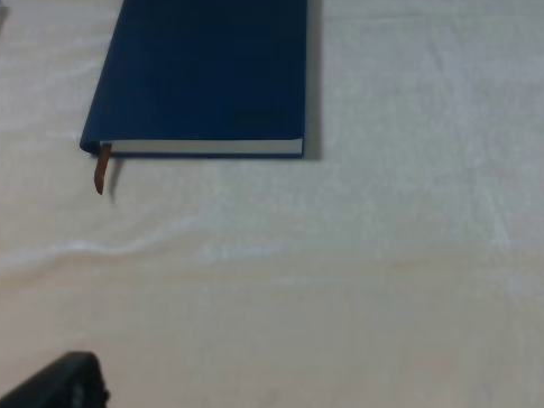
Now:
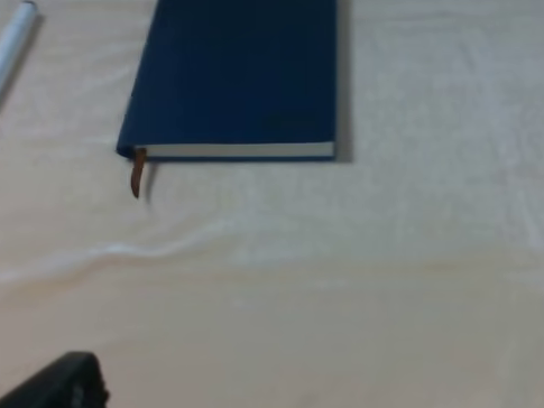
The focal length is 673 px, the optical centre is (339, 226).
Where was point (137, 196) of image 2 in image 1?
[101, 192]
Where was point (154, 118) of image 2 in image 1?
[119, 113]
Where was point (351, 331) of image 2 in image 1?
[318, 329]
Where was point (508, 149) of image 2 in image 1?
[476, 149]
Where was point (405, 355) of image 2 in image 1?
[371, 354]
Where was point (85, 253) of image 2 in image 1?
[47, 250]
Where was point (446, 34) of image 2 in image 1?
[417, 33]
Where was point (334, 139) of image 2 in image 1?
[304, 136]
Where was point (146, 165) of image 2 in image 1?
[110, 161]
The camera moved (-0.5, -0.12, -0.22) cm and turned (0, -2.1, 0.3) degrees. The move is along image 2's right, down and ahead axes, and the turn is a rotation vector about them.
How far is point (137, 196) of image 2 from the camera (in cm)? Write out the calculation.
Match in image 1: (101, 192)
Lens distortion: small
Without the rotation = (101, 192) rotated by (0, 2.1, -0.3) degrees = (128, 194)
Parallax in x = 128 - 137 = -9 px, too small to triangulate
Depth ~ 47.3 cm
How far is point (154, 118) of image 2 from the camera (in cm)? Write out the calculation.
Match in image 1: (119, 113)
Lens distortion: small
Without the rotation = (119, 113) rotated by (0, 2.1, -0.3) degrees = (145, 115)
Parallax in x = 145 - 154 = -9 px, too small to triangulate
Depth ~ 49.9 cm
